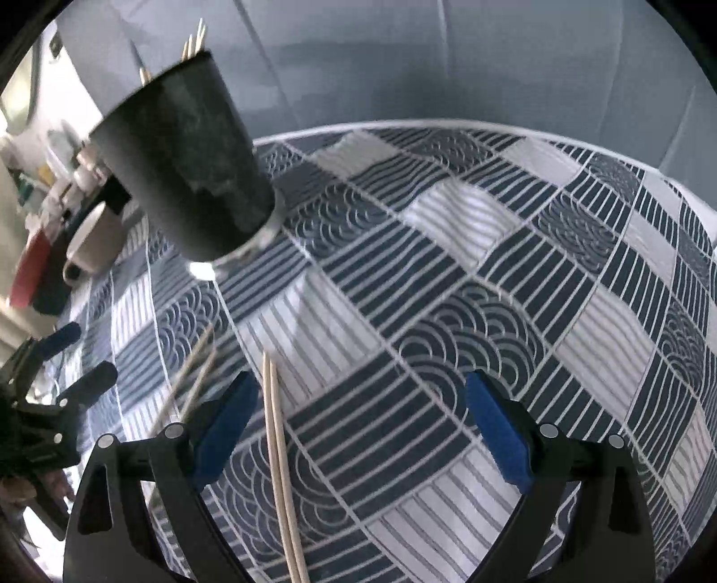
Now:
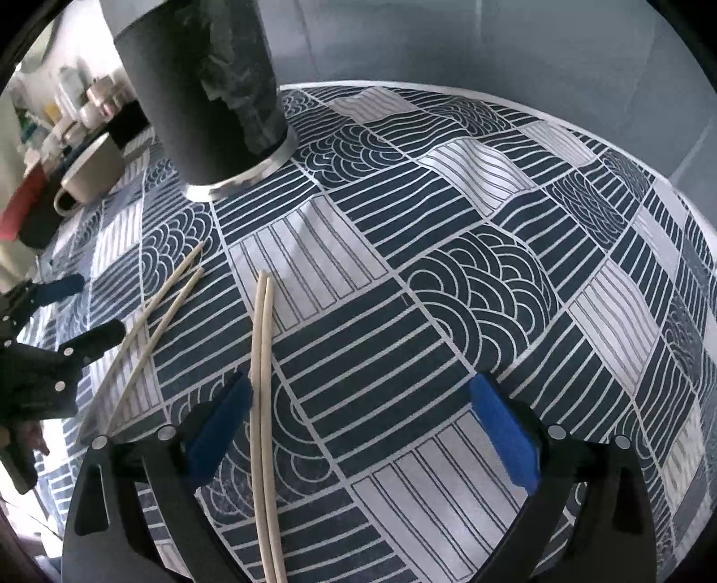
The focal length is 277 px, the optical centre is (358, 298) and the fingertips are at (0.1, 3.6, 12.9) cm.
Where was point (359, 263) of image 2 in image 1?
[355, 337]
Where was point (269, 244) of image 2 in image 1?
[272, 324]
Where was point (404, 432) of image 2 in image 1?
[405, 481]
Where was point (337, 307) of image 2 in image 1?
[339, 381]
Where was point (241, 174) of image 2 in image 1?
[238, 248]
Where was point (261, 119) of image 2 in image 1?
[247, 198]
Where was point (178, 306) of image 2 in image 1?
[201, 385]
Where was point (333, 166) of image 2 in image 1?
[322, 234]
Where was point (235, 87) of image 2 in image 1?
[216, 174]
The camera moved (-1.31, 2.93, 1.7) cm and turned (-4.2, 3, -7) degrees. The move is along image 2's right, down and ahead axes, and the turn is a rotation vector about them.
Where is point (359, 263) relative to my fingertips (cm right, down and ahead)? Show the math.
Same point in image 1: (355, 337)
Lens distortion: small
Corrected for the turn = (355, 337) rotated by (4.2, -3, 7) degrees = (337, 315)
Disparity in y = 315 − 263 = 52 px
Pixels from centre = 315 − 298 = 17 px
Depth = (focal length × move down − pixels from centre × move ahead) ÷ disparity = (277 × 2.93 − 17 × 1.7) ÷ 52 = (811.61 − 28.9) ÷ 52 = 782.71 ÷ 52 = 15.1 cm
Right of the camera = (x − centre x) × depth ÷ focal length = (359 − 358) × 15.1 ÷ 277 = 0.1 cm
Down from the camera = (y − centre y) × depth ÷ focal length = (263 − 298) × 15.1 ÷ 277 = -1.9 cm
From the fingertips = (right, down, depth) − fingertips = (0.1, -1.9, 15.1) − (0.1, 3.6, 12.9) = (0.0, -5.5, 2.2) cm
Between the fingers? no
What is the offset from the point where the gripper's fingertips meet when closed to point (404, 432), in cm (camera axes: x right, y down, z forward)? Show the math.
Same point in image 1: (405, 481)
Lens distortion: large, but it mostly cancels out here
Corrected for the turn = (405, 481) rotated by (4.2, -3, 7) degrees = (368, 456)
Disparity in x = 368 − 404 = -36 px
Pixels from centre = 368 − 358 = 10 px
Depth = (focal length × move right − pixels from centre × move ahead) ÷ disparity = (277 × (-1.31) − 10 × 1.7) ÷ (-36) = (-362.87 − 17) ÷ (-36) = -379.87 ÷ (-36) = 10.6 cm
Right of the camera ≈ 1.9 cm
Down from the camera ≈ 5.6 cm
From the fingertips = (right, down, depth) − fingertips = (1.9, 5.6, 10.6) − (0.1, 3.6, 12.9) = (1.8, 2.0, -2.3) cm
Between the fingers? maybe
